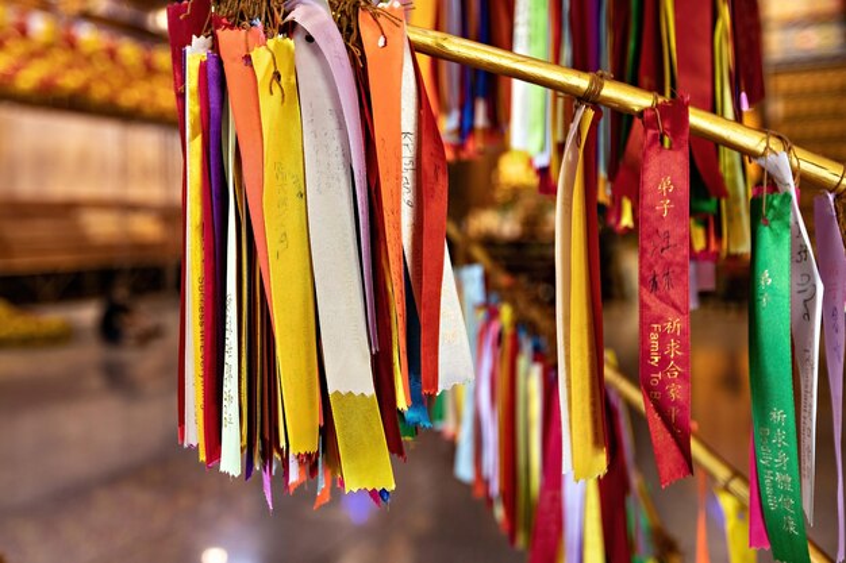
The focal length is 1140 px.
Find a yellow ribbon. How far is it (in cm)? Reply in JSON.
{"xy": [289, 245], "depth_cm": 71.6}
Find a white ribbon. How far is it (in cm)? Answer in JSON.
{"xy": [191, 339], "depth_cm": 75.0}
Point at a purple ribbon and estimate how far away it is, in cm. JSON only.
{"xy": [216, 182], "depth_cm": 73.3}
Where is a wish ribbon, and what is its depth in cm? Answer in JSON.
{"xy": [666, 288], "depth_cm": 73.0}
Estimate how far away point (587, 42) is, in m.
0.952
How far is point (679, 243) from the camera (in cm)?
73.0
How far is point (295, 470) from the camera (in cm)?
73.5
